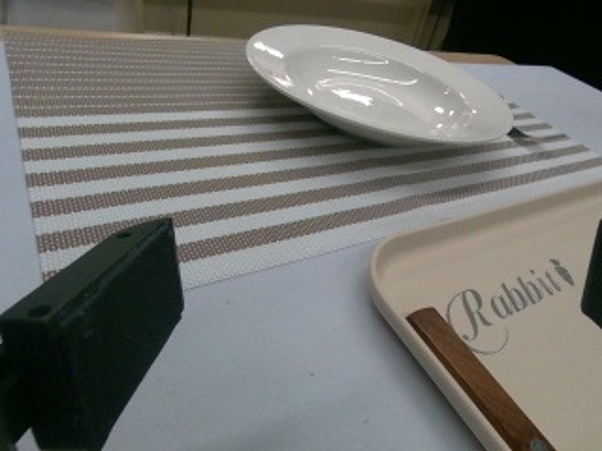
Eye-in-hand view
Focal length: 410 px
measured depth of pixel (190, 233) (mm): 195
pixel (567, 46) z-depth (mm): 1153
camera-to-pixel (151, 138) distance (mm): 251
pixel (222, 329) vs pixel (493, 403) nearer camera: pixel (493, 403)
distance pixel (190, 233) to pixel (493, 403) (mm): 144
